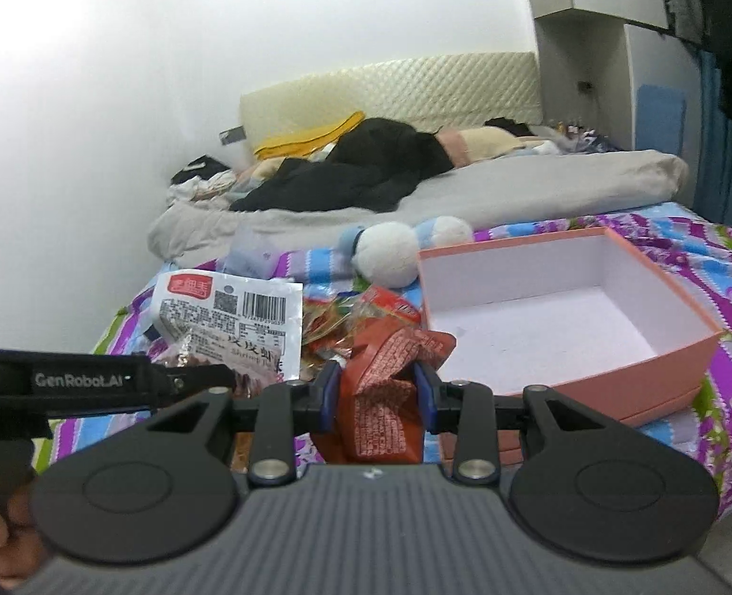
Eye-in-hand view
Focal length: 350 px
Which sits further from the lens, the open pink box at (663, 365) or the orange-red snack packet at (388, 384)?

the open pink box

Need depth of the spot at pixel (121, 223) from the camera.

~4ft

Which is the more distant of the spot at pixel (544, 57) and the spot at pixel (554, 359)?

the spot at pixel (544, 57)

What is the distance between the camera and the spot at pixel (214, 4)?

~5ft

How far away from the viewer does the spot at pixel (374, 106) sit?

~6ft

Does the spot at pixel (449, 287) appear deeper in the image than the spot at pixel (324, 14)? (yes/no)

no

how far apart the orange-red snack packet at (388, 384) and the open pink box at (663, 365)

~1ft

